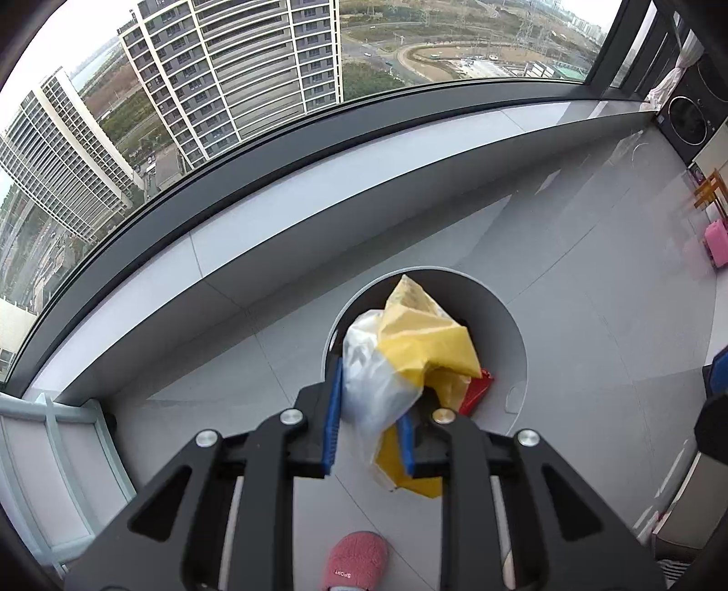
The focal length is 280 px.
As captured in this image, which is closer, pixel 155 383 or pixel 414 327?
pixel 414 327

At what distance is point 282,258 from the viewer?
49.3 cm

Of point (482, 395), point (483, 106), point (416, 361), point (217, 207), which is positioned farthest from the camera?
point (483, 106)

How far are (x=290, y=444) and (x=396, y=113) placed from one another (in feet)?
2.050

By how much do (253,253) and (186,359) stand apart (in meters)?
0.313

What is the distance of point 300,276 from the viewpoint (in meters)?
0.574

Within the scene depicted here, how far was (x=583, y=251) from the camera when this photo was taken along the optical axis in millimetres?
644

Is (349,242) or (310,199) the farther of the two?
(349,242)

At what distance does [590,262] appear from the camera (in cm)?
63.4

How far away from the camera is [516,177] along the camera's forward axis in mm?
718

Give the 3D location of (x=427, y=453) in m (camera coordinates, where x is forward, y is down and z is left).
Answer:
(0.073, 0.046, -0.017)

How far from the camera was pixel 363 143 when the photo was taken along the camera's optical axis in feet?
1.635

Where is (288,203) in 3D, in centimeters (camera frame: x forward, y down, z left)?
(45.1, -15.9, 13.6)

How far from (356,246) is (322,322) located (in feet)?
0.602

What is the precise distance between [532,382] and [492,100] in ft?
2.340

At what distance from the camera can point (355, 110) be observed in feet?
1.674

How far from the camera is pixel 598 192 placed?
2.436 feet
